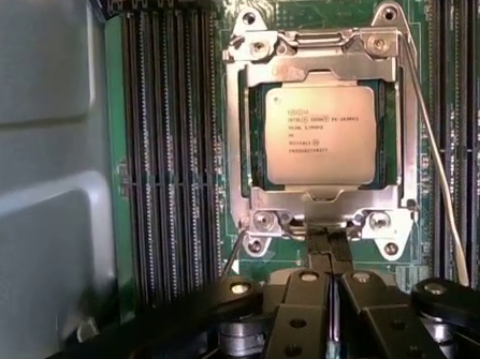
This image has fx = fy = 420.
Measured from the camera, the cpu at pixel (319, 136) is 16 cm away.
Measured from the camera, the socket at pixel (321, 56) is 16 cm away.
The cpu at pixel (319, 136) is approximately 4 cm in width.
